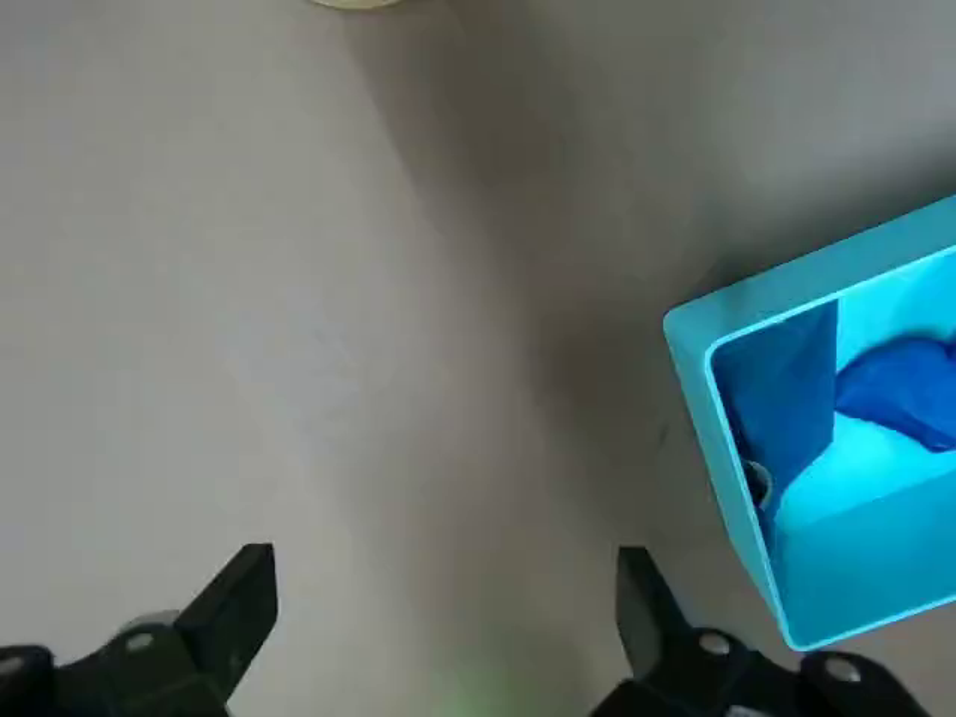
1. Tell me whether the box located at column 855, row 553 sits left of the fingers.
No
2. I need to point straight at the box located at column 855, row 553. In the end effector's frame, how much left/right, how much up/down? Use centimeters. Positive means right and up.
[28.6, -12.4]
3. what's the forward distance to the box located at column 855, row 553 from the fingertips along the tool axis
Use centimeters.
26.8
